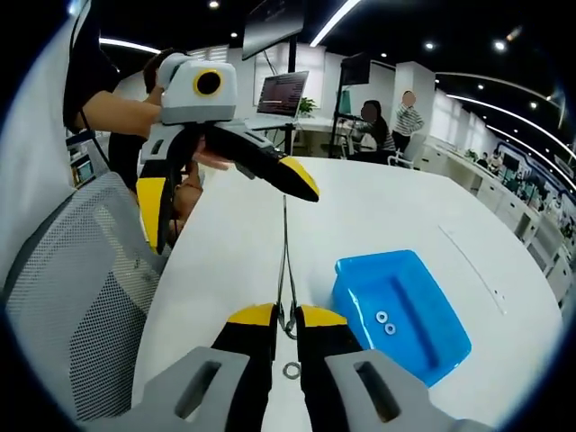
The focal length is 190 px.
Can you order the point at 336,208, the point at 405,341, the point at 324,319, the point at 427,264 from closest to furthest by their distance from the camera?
the point at 324,319 < the point at 405,341 < the point at 427,264 < the point at 336,208

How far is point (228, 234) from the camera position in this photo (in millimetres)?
304

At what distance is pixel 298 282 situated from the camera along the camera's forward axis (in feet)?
0.777

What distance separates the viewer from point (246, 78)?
3221 millimetres

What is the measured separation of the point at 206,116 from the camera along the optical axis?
5.92 inches

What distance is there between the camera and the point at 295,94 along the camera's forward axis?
2.221ft

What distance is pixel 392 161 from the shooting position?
184.2 cm

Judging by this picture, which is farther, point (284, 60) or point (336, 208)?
point (284, 60)

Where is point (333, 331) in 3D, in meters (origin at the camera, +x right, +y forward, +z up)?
(0.021, 0.077, -0.053)

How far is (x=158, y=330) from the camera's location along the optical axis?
15.0cm

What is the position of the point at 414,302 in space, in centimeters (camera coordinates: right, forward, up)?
(16.6, 19.4, -11.0)

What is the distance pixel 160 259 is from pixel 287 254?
20.2 centimetres

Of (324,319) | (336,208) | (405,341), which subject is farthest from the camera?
(336,208)

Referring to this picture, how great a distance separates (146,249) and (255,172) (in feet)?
0.691

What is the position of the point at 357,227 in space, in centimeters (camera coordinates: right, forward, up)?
(13.1, 34.6, -1.4)

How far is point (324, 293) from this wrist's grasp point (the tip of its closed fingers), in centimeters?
11.0

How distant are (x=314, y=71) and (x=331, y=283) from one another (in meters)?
4.573

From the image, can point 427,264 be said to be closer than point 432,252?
Yes

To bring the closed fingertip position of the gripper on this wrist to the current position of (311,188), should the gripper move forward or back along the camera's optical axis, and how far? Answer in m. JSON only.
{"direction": "forward", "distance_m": 0.040}

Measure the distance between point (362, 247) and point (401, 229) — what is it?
12.9 centimetres

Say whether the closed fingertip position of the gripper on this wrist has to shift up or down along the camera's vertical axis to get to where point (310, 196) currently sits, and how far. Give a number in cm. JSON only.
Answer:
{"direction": "up", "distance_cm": 8.3}

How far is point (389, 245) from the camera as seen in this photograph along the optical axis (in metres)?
0.307

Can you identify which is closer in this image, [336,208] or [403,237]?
[403,237]

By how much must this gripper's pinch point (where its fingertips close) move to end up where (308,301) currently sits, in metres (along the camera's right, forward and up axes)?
(0.019, 0.088, -0.036)

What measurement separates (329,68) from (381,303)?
4.711 m

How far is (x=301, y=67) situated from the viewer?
10.486 feet

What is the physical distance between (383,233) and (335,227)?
99mm
